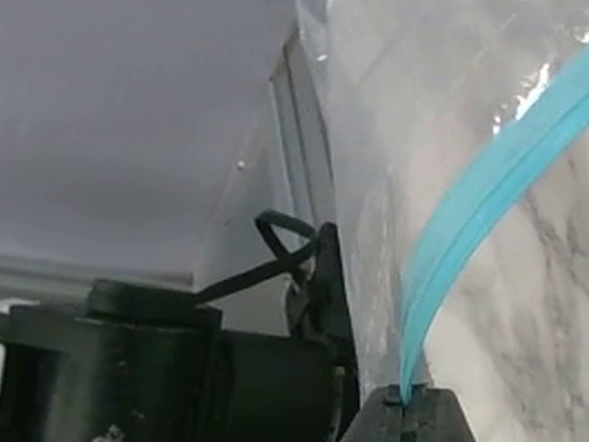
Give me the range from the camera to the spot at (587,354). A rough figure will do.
Its depth is about 10 in.
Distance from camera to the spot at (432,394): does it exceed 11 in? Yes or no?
no
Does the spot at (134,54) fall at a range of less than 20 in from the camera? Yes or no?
no
